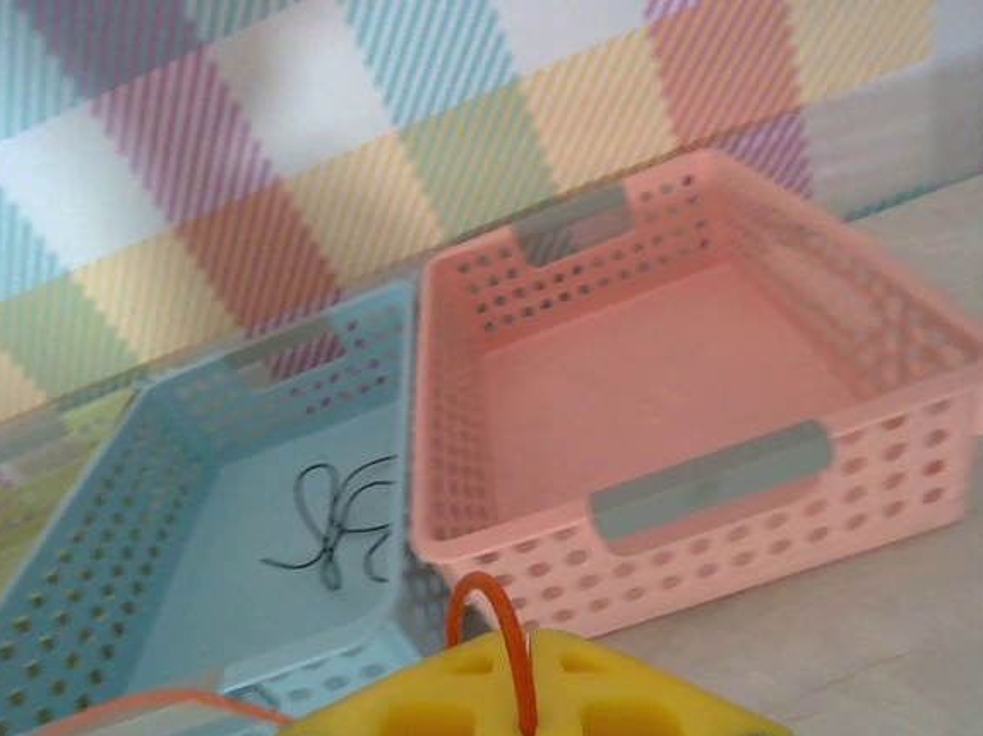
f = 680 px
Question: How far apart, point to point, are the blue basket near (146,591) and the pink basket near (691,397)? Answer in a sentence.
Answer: The segment joining the blue basket near (146,591) and the pink basket near (691,397) has a length of 33.5cm.

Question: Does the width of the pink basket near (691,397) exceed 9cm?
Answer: Yes.

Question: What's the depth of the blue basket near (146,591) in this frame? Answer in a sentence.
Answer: Seen from the camera, the blue basket near (146,591) lies at a depth of 39.2cm.

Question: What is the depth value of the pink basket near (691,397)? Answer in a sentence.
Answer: Looking through the camera, the pink basket near (691,397) is about 37.6cm away.

